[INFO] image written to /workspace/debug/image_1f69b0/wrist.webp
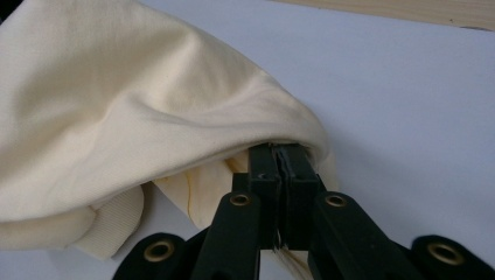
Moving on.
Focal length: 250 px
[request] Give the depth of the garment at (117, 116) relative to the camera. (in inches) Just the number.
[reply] 5.8
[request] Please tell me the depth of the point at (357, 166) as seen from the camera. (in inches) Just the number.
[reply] 6.9
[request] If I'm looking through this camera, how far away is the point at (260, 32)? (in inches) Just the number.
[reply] 11.6
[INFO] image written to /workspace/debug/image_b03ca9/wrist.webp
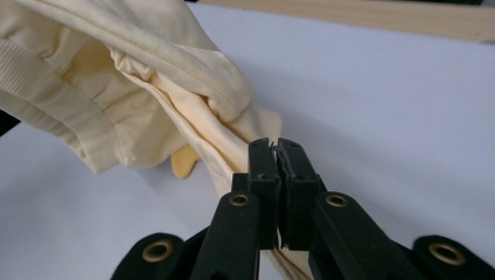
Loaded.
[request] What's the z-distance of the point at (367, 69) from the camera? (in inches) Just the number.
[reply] 10.9
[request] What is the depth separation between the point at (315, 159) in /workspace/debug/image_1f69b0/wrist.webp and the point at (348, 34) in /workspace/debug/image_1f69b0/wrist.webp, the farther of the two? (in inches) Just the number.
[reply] 5.3
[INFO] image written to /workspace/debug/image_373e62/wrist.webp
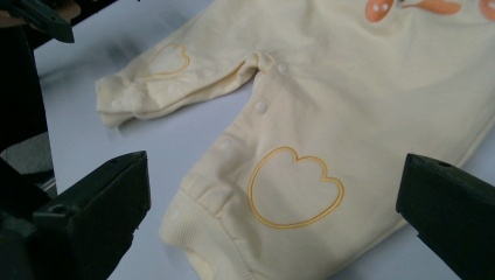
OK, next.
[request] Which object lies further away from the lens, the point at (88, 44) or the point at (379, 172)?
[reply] point at (88, 44)
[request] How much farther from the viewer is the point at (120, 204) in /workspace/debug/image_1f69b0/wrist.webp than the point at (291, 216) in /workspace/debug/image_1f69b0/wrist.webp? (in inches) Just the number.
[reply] 3.4
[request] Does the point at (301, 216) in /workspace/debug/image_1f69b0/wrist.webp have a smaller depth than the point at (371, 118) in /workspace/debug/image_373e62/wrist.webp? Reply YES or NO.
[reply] YES.
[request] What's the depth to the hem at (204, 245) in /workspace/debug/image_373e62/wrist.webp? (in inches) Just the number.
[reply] 6.5
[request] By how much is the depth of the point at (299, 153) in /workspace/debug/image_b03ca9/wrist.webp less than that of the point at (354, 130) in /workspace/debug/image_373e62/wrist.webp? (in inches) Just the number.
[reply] 4.0
